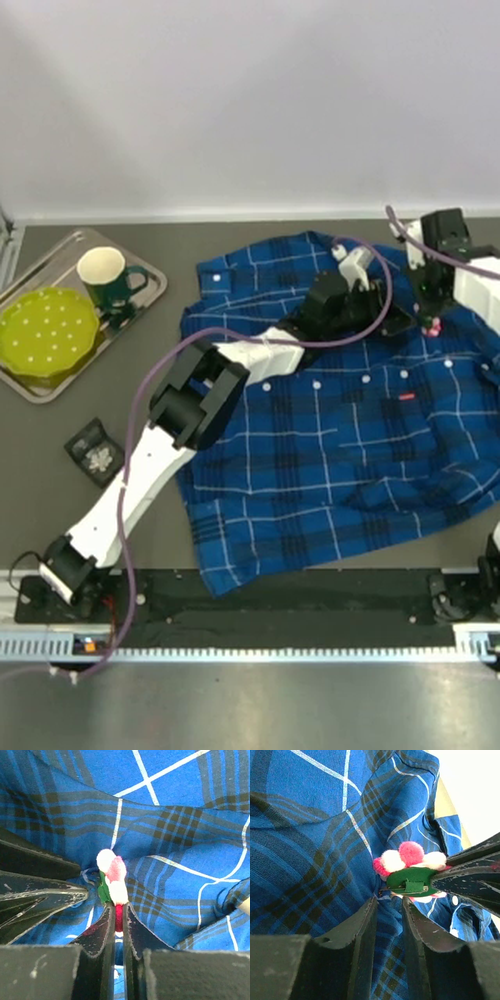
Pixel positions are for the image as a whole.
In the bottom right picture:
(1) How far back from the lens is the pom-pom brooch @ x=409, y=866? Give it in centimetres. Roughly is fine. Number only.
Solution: 14
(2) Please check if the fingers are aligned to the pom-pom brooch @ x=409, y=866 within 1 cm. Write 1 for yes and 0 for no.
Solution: 0
